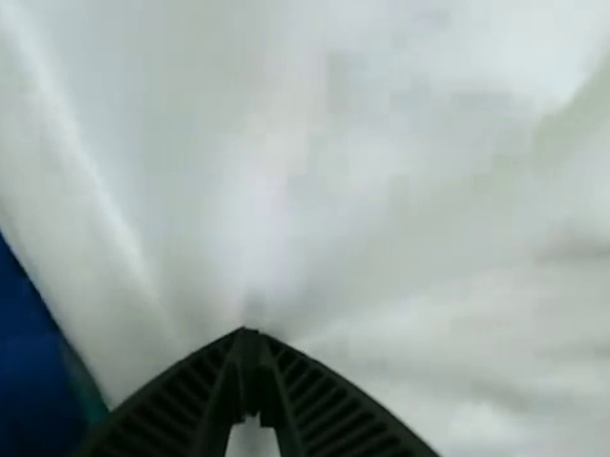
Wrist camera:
Compare the depth of the spot at 200,374 and the spot at 143,455; which is closer to the camera?
the spot at 143,455
The spot at 127,144 to the spot at 591,202, how far?
10.2 centimetres
Estimate depth: the spot at 179,22.
11.6 centimetres
what is distance between the spot at 334,0 and the spot at 200,374
8.2 centimetres
Camera-to-spot at 31,212 range?
13.2 centimetres
distance from camera to the spot at 334,0?
11.8 centimetres
